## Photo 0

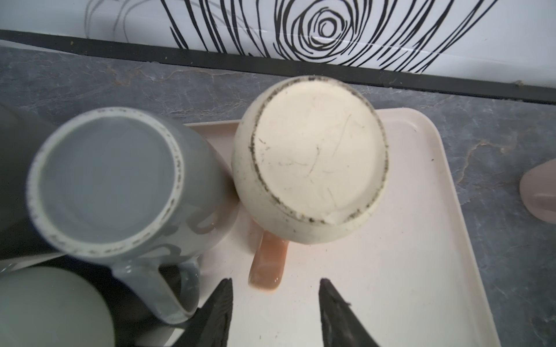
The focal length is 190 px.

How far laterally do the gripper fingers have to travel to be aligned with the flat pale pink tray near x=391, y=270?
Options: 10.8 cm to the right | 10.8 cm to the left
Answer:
10.8 cm to the right
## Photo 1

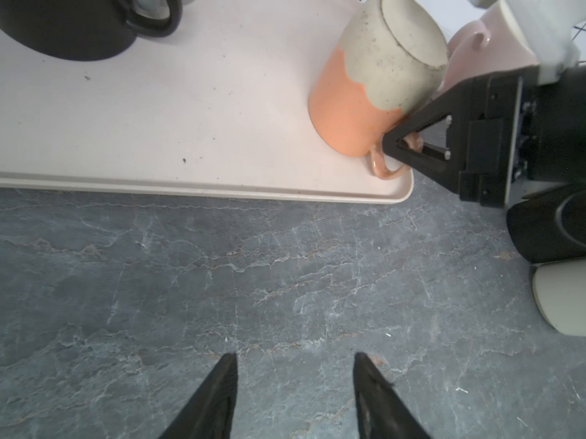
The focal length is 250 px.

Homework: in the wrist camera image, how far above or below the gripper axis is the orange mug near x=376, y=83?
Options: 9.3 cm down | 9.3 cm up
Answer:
9.3 cm up
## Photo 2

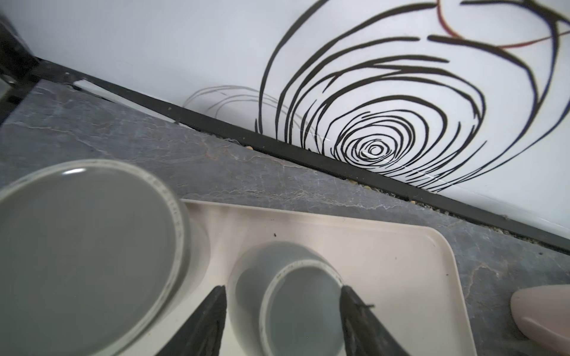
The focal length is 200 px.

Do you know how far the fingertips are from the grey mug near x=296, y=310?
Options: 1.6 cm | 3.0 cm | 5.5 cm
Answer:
1.6 cm
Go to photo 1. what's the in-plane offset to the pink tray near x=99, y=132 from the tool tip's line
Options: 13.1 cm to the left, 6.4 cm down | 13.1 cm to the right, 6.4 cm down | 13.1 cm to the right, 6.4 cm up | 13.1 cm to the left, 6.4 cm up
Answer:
13.1 cm to the left, 6.4 cm up
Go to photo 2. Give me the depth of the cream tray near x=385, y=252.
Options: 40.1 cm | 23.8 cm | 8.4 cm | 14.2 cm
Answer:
23.8 cm
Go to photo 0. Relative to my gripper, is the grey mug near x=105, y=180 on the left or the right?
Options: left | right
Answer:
left
